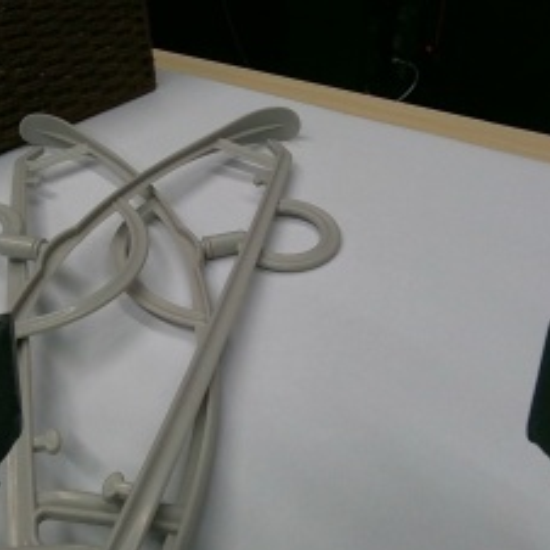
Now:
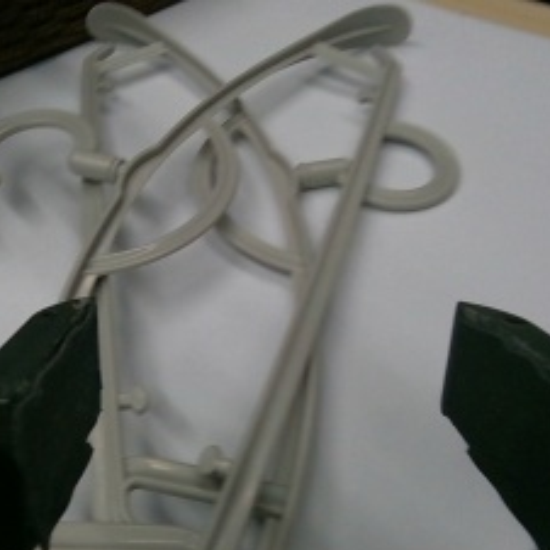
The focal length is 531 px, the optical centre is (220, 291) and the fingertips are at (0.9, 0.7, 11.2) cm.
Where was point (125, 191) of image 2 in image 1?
[45, 264]
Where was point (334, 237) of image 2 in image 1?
[231, 291]
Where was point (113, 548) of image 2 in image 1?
out of view
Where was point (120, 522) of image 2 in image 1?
[28, 545]
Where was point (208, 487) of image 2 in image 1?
[111, 511]
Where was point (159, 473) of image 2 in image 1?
[67, 502]
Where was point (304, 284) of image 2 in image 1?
[204, 332]
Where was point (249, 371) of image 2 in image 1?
[155, 414]
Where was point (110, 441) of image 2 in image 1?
[23, 479]
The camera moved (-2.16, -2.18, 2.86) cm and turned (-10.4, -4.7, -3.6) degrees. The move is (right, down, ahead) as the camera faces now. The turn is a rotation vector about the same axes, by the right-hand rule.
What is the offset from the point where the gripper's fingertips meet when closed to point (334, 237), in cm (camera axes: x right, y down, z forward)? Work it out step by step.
In image 1: (231, 291)
Lens distortion: small
Without the rotation = (231, 291) rotated by (10.4, 4.7, 3.6) degrees = (278, 195)
Shift in x = 278 − 334 = -56 px
Pixels from centre = 278 − 220 = 58 px
Depth = (focal length × move right − pixels from centre × move ahead) ÷ shift = (531 × (-2.16) − 58 × 2.86) ÷ (-56) = (-1146.96 − 165.88) ÷ (-56) = -1312.84 ÷ (-56) = 23.4 cm
Right of the camera = (x − centre x) × depth ÷ focal length = (334 − 220) × 23.4 ÷ 531 = 5.0 cm
Down from the camera = (y − centre y) × depth ÷ focal length = (237 − 291) × 23.4 ÷ 531 = -2.4 cm
From the fingertips = (right, down, depth) − fingertips = (5.0, -2.4, 23.4) − (0.9, 0.7, 11.2) = (4.1, -3.1, 12.2) cm
Is that point where the fingertips would close? no
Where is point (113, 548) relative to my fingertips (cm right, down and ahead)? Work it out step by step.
In image 1: out of view, so can't triangulate
Depth by eye ≈ 15.0 cm
Right of the camera = (x − centre x) × depth ÷ focal length = (113 − 220) × 15.0 ÷ 531 = -3.0 cm
Down from the camera = (y − centre y) × depth ÷ focal length = (548 − 291) × 15.0 ÷ 531 = 7.3 cm
From the fingertips = (right, down, depth) − fingertips = (-3.0, 7.3, 15.0) − (0.9, 0.7, 11.2) = (-3.9, 6.6, 3.8) cm
Is that point where the fingertips would close? no
